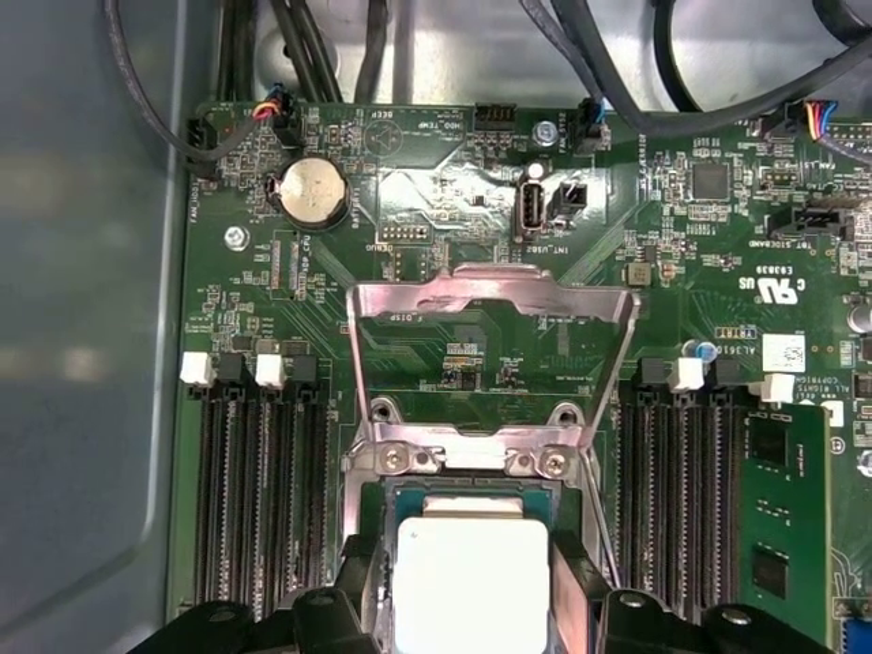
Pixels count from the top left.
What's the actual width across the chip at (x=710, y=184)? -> It's about 0.4 in across.
